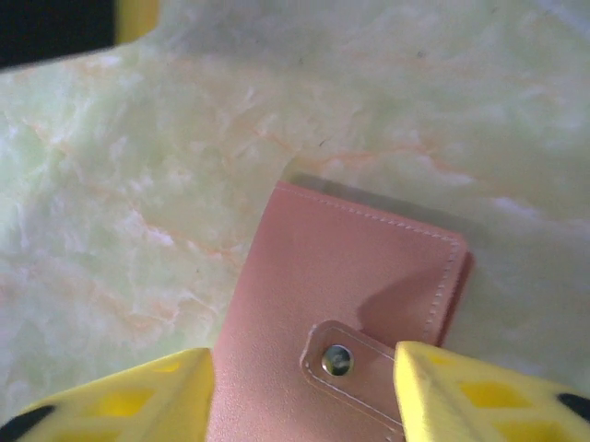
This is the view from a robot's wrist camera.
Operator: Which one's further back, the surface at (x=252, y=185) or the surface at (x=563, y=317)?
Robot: The surface at (x=252, y=185)
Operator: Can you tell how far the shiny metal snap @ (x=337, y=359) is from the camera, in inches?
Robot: 4.6 inches
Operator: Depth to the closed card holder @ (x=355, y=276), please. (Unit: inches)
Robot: 4.9 inches
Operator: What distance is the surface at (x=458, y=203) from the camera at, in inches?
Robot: 5.1 inches
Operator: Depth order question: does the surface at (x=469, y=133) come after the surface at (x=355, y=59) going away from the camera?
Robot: No
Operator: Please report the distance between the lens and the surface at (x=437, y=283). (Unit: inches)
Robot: 4.6 inches
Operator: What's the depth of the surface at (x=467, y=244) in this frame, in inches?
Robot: 5.0 inches
